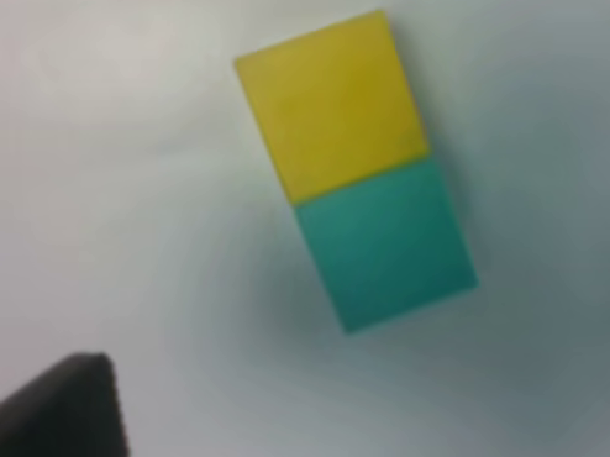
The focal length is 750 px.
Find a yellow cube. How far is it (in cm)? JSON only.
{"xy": [327, 90], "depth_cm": 21.8}
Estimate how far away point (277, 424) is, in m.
0.263
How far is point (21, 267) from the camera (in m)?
0.245
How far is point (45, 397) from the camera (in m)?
0.101
